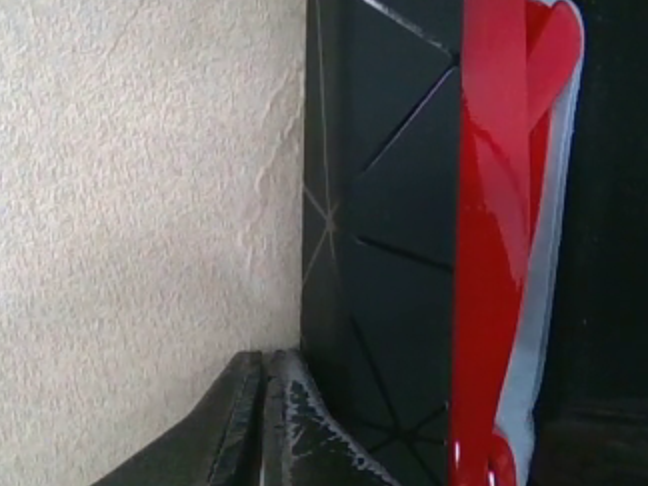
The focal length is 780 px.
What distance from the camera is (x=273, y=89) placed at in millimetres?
145

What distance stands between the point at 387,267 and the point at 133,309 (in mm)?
51

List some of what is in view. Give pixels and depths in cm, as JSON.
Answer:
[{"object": "case", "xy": [381, 151], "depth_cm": 12.1}]

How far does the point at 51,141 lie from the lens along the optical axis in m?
0.135

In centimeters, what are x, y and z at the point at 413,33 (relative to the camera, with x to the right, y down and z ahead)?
(1.3, -3.2, 11.8)

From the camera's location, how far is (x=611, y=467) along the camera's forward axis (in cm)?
11.9

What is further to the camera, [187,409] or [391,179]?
[187,409]

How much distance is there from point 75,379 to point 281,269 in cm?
4.4

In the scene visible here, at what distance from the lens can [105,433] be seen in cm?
14.7

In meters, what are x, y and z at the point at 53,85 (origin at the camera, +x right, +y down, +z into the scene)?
(-0.047, -0.027, 0.134)

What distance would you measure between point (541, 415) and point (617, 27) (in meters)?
0.081

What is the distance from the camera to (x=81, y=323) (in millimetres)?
142

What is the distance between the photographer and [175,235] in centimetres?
14.4

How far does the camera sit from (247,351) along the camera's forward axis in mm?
141

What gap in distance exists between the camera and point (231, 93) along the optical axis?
14.3cm

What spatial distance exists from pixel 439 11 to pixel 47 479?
0.358 ft

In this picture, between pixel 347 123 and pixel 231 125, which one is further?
pixel 231 125
